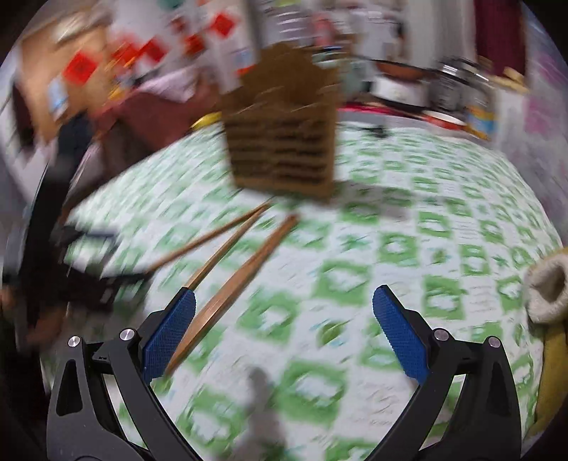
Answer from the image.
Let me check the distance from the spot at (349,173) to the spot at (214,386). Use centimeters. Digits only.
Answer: 30.7
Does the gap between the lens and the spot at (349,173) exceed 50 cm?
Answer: No.
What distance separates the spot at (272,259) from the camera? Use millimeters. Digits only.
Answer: 201
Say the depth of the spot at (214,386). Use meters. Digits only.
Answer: 0.115
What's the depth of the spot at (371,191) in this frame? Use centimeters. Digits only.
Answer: 27.0
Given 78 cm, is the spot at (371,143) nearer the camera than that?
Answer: Yes.
